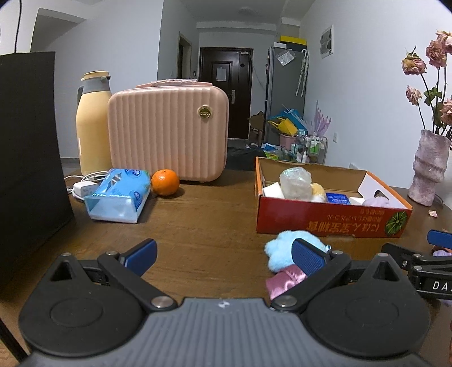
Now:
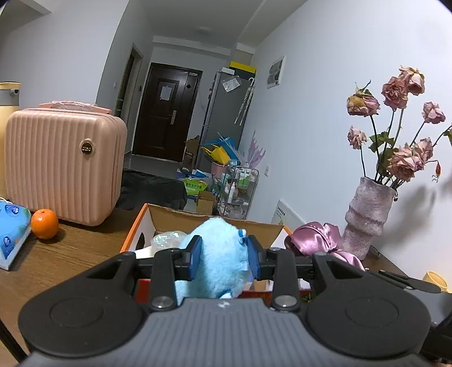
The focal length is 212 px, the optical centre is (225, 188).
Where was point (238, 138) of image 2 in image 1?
[301, 109]
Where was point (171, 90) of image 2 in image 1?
[226, 71]
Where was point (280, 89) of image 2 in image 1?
[334, 57]
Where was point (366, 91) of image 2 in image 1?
[414, 54]
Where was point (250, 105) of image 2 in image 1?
[308, 76]
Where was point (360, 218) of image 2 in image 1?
[425, 166]
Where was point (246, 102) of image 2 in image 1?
[303, 74]
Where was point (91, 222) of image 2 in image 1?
[209, 177]
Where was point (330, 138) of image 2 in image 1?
[390, 100]
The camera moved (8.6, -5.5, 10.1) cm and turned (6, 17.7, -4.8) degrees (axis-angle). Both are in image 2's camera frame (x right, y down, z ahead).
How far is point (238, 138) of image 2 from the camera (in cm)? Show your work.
In image 1: (301, 109)
Lens distortion: too large to triangulate
Depth by eye ≈ 299.1 cm
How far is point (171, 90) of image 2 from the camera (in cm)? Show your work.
In image 1: (226, 71)
Lens distortion: too large to triangulate
Depth by eye ≈ 416.8 cm
